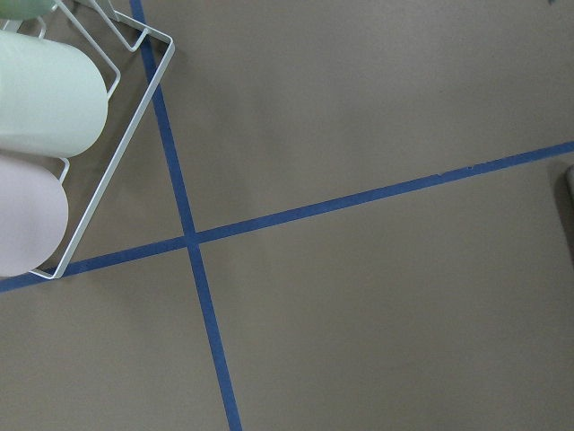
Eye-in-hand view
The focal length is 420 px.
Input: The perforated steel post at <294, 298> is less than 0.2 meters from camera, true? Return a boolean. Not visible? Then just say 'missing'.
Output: missing
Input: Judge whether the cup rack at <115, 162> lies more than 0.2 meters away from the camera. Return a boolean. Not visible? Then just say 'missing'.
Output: true
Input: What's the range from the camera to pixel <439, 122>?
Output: Pixel <439, 122> sits about 0.397 meters away.
